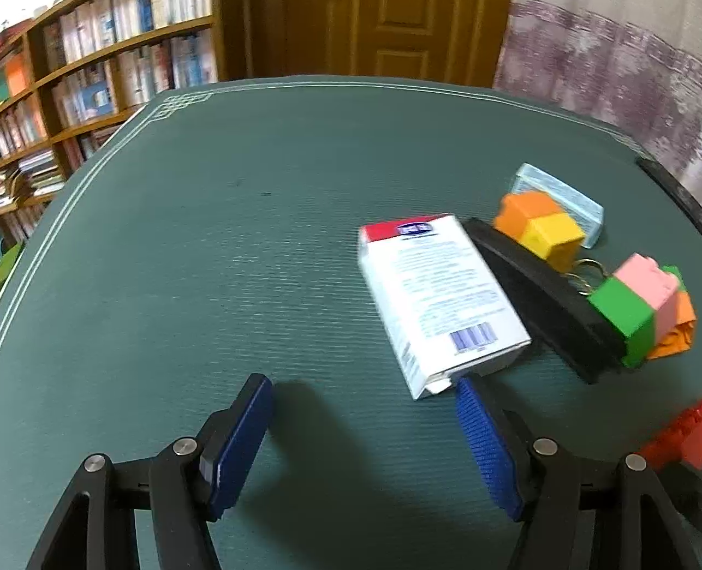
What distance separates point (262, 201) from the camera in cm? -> 19.8 cm.
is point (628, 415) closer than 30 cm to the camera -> Yes.
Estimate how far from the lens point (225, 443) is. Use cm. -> 7.5 cm.
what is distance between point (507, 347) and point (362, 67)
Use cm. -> 115.6 cm.
